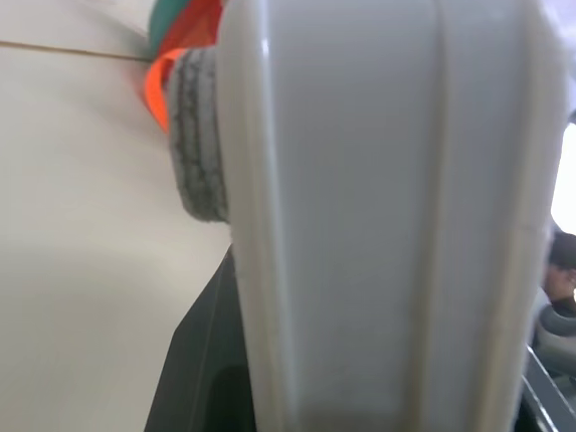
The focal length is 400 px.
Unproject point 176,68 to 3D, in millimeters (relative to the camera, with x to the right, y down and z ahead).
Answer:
(-15, -20, 54)

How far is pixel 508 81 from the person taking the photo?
0.05 meters

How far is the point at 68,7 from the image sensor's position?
297 mm

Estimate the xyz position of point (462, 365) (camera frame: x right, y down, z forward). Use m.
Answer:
(0.025, 0.022, 0.057)

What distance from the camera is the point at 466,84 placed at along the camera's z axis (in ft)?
0.15

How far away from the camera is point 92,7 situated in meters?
0.32

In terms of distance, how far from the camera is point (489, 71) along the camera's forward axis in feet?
0.15

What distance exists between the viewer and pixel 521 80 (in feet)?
0.16

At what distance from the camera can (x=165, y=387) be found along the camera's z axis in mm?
58

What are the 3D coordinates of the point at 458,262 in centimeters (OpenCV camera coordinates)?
(2.3, 0.6, 5.4)

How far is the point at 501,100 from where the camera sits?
4.8 centimetres

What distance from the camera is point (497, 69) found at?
0.155 ft
